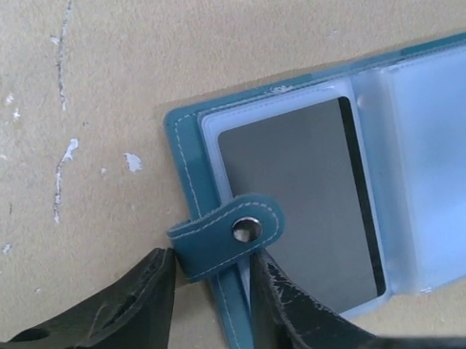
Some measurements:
To keep a tool well away from the snap strap at (228, 237), on which side of the dark credit card at (299, 194) should it wait, left or right in the image?
right
To crop this photo so the dark credit card at (299, 194) stays in but the snap strap at (228, 237) is cut off, which side should I trim from, left or right?
left
